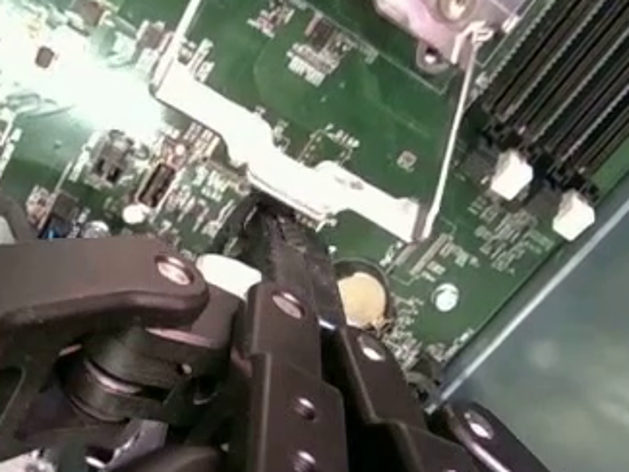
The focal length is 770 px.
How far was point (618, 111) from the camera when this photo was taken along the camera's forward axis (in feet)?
0.676

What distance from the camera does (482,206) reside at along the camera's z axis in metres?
0.218

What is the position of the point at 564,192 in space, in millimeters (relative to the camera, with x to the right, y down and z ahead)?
(63, -11, 205)

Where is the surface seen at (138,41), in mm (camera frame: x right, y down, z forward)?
(-44, -48, 190)

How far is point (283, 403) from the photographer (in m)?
0.095

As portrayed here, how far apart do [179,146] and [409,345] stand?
9.2cm

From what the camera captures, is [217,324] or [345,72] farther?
[345,72]

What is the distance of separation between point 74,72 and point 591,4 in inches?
4.95

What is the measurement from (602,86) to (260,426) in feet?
0.495

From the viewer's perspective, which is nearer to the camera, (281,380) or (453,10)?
(281,380)

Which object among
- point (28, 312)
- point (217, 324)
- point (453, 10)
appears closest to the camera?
point (28, 312)

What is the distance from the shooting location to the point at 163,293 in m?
0.110

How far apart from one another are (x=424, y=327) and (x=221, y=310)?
0.120 m

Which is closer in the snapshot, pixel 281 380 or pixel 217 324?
pixel 281 380

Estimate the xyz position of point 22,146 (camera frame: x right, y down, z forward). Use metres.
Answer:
(-0.078, -0.024, 0.199)

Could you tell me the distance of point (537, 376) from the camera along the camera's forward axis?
209mm

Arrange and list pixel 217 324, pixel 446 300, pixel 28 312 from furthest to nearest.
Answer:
pixel 446 300 > pixel 217 324 > pixel 28 312

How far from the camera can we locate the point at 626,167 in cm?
21.4

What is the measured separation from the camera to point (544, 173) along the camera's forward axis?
201mm

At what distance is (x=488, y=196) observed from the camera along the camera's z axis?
0.713 feet

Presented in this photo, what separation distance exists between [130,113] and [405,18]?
0.235ft

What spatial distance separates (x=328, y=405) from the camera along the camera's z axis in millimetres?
101

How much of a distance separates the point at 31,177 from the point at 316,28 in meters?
0.084
